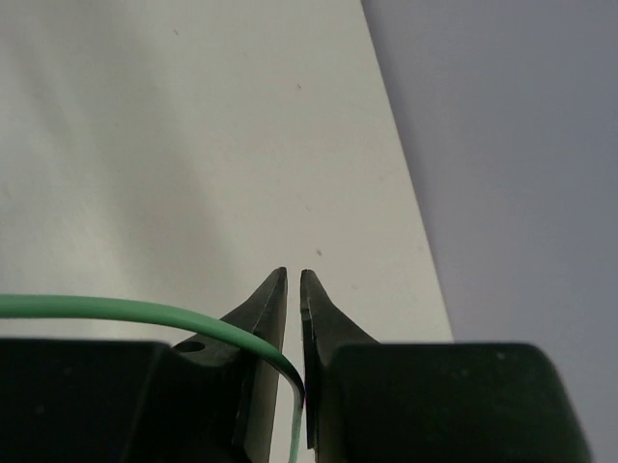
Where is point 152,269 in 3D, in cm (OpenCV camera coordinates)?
(-14.4, 3.0, 34.5)

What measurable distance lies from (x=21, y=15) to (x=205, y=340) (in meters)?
0.37

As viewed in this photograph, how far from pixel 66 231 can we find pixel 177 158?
0.387ft

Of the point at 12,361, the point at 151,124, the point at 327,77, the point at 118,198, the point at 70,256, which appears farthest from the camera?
the point at 327,77

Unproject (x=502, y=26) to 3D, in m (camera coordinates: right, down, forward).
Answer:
(0.227, -0.247, 0.438)

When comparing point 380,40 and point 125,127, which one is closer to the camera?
point 125,127

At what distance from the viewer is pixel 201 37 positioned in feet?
1.29

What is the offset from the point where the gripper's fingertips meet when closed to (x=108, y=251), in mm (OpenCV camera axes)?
(-168, -4, 176)

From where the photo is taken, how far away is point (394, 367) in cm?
3.2

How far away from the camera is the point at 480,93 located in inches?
18.95

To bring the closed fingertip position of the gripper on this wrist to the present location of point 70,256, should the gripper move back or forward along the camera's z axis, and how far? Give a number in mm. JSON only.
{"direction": "forward", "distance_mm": 158}

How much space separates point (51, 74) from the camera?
312 millimetres

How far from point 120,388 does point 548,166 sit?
52.7cm

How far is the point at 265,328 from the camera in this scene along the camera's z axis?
9.0 centimetres

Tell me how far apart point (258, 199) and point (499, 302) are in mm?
391

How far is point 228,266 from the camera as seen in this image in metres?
0.39

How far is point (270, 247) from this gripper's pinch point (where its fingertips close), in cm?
27.5

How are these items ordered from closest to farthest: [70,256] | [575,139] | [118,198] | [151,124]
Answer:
[70,256] < [118,198] < [151,124] < [575,139]

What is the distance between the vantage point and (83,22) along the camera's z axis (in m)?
0.33

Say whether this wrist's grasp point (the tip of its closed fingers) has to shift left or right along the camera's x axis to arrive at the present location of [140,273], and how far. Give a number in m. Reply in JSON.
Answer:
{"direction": "left", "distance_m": 0.146}

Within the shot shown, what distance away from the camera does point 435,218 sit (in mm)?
591

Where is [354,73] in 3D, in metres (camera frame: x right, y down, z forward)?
(0.063, -0.228, 0.525)

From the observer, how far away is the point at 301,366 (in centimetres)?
42.4

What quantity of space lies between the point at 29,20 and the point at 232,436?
387 millimetres

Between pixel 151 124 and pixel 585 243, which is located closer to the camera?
pixel 151 124

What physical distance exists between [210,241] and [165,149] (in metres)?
0.10

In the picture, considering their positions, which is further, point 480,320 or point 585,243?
point 480,320
